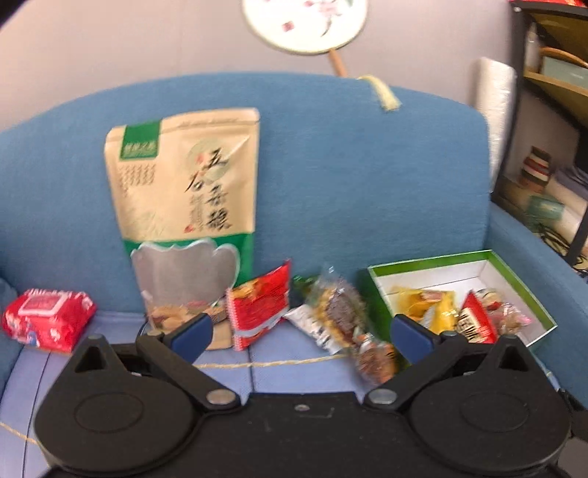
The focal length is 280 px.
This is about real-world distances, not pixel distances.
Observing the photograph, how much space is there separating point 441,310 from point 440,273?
0.201 m

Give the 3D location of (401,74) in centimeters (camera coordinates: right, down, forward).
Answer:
(17.5, -31.6, 38.8)

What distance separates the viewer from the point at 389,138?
0.364 meters

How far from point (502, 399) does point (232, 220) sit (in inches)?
11.80

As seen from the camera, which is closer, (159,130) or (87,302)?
(159,130)

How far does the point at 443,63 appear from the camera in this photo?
0.381m

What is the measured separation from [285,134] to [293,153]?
2.8cm

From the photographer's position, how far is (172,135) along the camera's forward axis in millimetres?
268

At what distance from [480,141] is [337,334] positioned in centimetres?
42.6

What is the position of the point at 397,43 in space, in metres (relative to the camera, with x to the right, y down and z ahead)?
(0.165, -0.364, 0.353)

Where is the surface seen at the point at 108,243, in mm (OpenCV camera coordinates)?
(-278, -13, 319)

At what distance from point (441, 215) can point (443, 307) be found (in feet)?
0.678

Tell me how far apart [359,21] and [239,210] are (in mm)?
368

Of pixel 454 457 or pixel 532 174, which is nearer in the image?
pixel 454 457

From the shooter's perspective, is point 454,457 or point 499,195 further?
point 499,195

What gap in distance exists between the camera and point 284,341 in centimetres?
36.3

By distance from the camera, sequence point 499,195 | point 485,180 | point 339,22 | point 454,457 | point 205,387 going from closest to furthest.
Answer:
point 454,457 → point 205,387 → point 339,22 → point 485,180 → point 499,195

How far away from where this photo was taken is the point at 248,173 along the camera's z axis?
301 millimetres

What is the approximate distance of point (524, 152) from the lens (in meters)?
0.506

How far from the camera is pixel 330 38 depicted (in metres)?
0.334

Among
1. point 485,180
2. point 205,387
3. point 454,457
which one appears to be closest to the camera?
point 454,457

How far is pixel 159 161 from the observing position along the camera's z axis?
0.887ft

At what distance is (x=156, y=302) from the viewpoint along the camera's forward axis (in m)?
0.296
